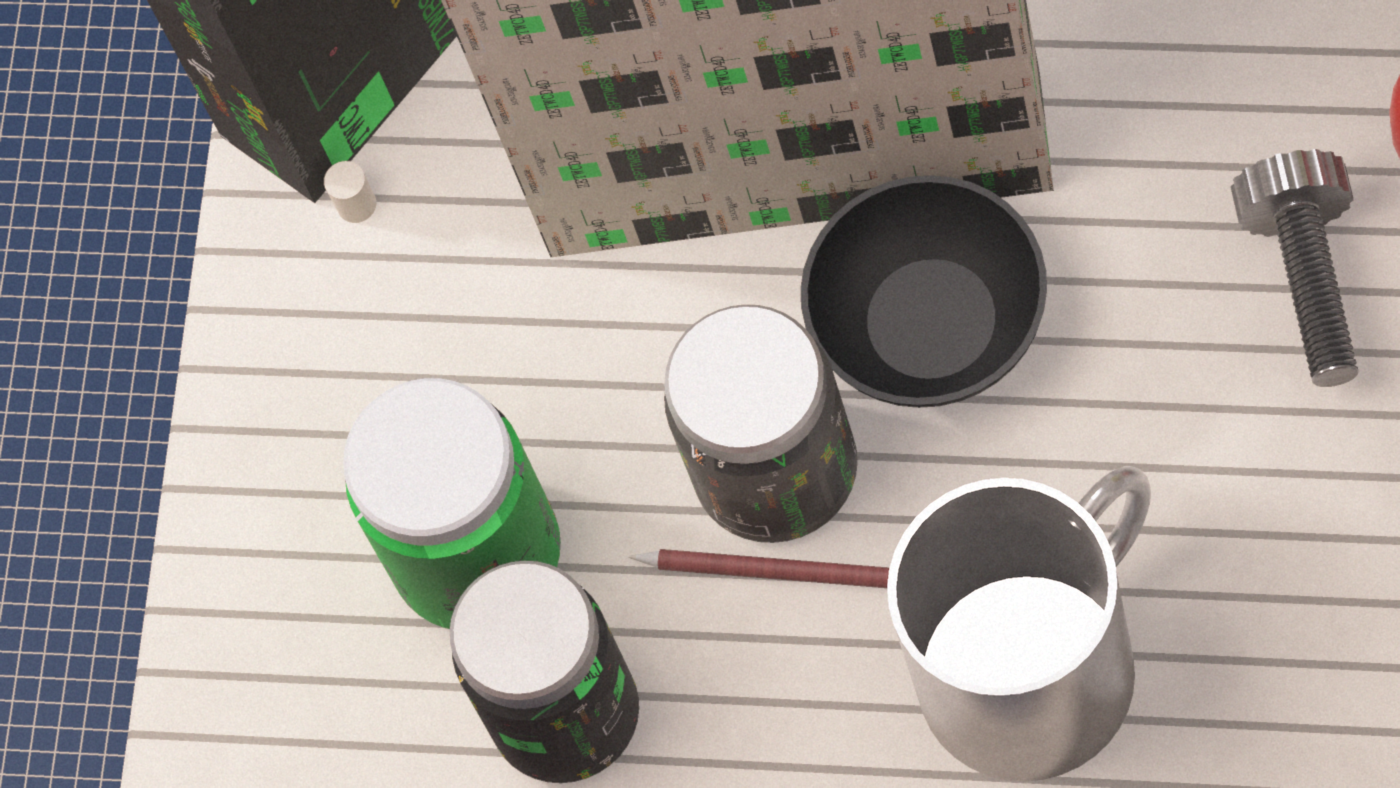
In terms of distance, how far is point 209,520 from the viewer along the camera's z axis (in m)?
2.239

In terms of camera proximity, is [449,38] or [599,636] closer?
[599,636]

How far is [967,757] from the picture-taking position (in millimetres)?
2140

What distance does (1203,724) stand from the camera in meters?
2.147

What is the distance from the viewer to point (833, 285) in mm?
2219

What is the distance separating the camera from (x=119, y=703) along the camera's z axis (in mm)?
3139

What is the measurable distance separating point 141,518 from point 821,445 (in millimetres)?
1117

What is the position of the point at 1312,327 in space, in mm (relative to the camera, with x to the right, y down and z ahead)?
(248, -27, 2170)

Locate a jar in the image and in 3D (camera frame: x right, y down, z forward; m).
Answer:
(543,672), at (-0.061, 0.108, 2.078)

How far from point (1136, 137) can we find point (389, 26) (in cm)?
31.6

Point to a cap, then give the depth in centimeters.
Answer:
[350,192], 225.6 centimeters

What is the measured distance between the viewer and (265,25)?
7.057ft

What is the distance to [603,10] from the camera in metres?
2.048

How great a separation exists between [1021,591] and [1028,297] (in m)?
0.123

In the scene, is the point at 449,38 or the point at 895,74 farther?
the point at 449,38

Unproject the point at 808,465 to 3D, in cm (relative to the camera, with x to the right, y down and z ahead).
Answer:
(4.3, 2.8, 213.3)

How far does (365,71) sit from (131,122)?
1047 millimetres

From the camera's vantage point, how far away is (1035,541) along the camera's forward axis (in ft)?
6.998
